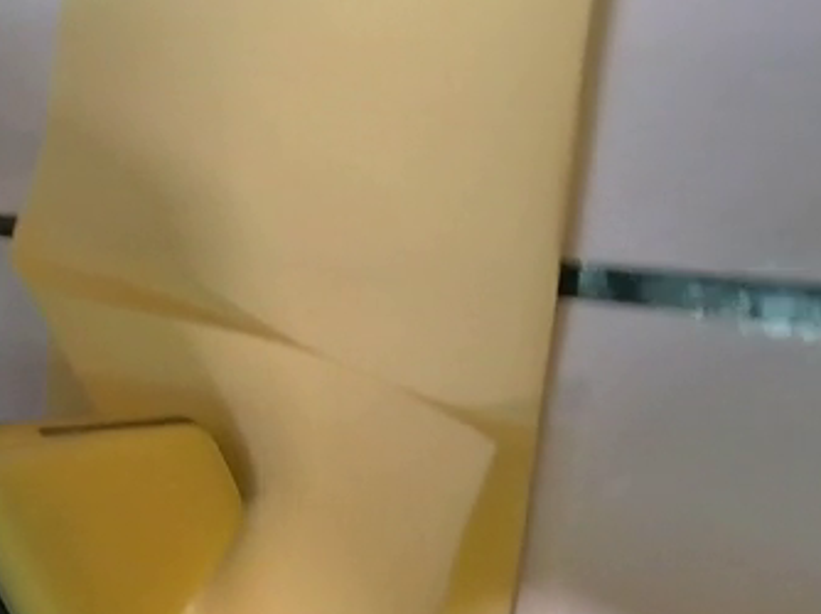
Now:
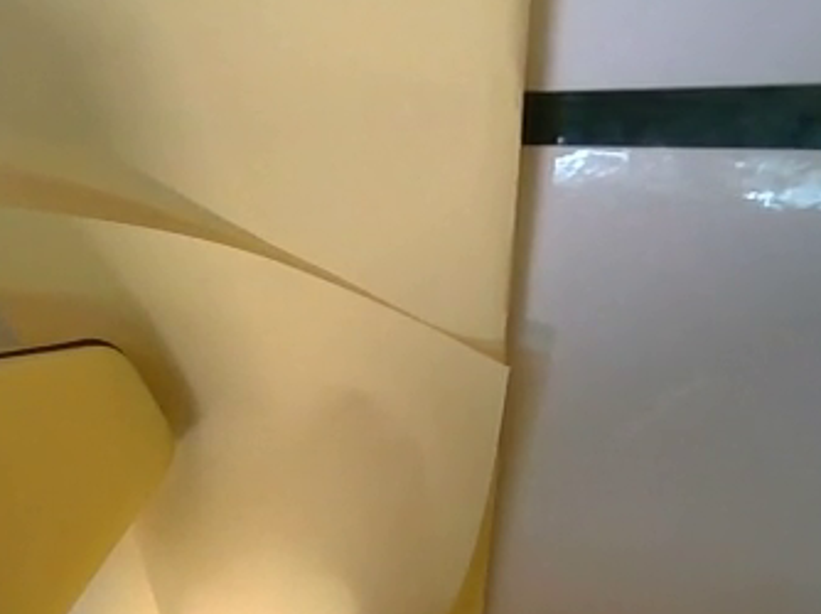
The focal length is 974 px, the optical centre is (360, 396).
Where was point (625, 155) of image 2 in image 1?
[638, 306]
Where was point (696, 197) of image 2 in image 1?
[687, 340]
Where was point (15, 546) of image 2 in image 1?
[133, 581]
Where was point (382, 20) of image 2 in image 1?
[450, 190]
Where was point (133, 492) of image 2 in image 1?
[212, 544]
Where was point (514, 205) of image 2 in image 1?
[549, 334]
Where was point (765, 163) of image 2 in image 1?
[736, 321]
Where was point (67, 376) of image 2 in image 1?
[168, 446]
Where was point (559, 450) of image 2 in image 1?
[574, 519]
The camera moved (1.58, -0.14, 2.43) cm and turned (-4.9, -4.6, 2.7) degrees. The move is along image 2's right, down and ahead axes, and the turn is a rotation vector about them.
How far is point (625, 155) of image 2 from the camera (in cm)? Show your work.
Same point in image 1: (638, 306)
Lens distortion: small
Without the rotation = (638, 306) rotated by (4.9, 4.6, -2.7) degrees = (722, 202)
Disparity in x = 722 - 625 = 97 px
Pixels from centre = 722 - 360 = 362 px
Depth = (focal length * move right - pixels from centre * move ahead) / disparity = (974 * 1.58 - 362 * 2.43) / 97 = (1538.92 - 879.66) / 97 = 659.26 / 97 = 6.8 cm
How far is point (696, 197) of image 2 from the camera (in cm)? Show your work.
Same point in image 1: (687, 340)
Lens distortion: small
Without the rotation = (687, 340) rotated by (4.9, 4.6, -2.7) degrees = (775, 235)
Disparity in x = 775 - 696 = 79 px
Pixels from centre = 775 - 360 = 415 px
Depth = (focal length * move right - pixels from centre * move ahead) / disparity = (974 * 1.58 - 415 * 2.43) / 79 = (1538.92 - 1008.45) / 79 = 530.47 / 79 = 6.7 cm
